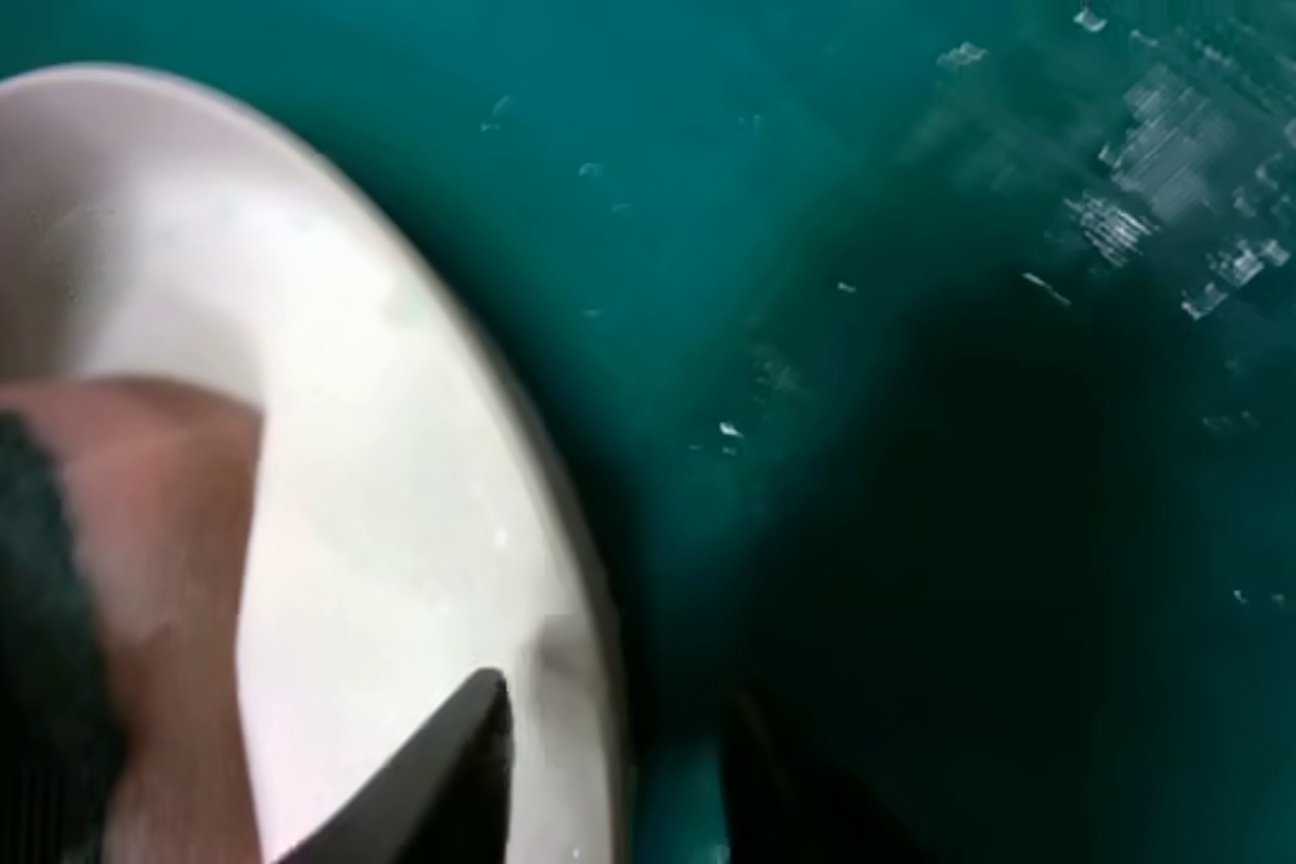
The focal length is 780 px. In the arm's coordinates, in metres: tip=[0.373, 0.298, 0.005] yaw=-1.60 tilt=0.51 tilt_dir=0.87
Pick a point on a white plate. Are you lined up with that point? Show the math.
White plate: pixel (118, 231)
Spot straight below the gripper: (627, 698)
Error right in the image ~ -0.096 m
Error up in the image ~ 0.063 m
Image right, in the arm's axes = (cos(yaw), sin(yaw)) = (cos(-1.60), sin(-1.60)) = (-0.029, -1.000)
Image up, in the arm's axes = (-sin(yaw), cos(yaw)) = (1.000, -0.029)
Move = error right * image right + error up * image up = -0.096 * (-0.029, -1.000) + 0.063 * (1.000, -0.029) = (0.066, 0.094) m
New position = tip + move = (0.373, 0.298) + (0.066, 0.094) = (0.439, 0.392) m
Distance to move = sqrt(0.066**2 + 0.094**2) = 0.115 m
Lined up (within 0.02 m)? 0.115 >= 0.02, so no
